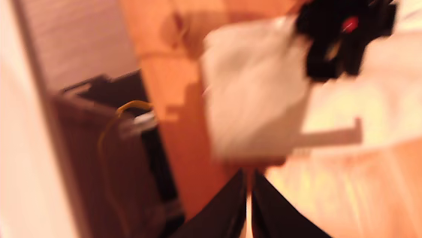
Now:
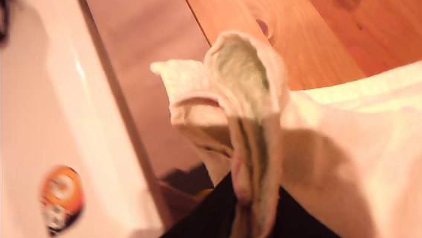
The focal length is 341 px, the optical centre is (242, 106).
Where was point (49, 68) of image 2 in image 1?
out of view
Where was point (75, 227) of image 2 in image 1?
out of view
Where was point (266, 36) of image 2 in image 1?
[181, 30]
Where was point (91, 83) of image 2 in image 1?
[7, 44]
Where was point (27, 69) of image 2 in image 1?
out of view
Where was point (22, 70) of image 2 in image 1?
out of view
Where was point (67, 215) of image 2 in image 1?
out of view
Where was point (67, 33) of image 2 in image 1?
out of view
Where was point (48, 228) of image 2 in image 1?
out of view
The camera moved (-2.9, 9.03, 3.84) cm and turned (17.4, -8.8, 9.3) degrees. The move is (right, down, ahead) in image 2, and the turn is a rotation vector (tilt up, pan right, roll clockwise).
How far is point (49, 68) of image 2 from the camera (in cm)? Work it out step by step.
Match in image 1: out of view, so can't triangulate
Estimated depth: about 30.4 cm
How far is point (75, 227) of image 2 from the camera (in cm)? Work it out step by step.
Match in image 1: out of view, so can't triangulate
Estimated depth: about 24.6 cm
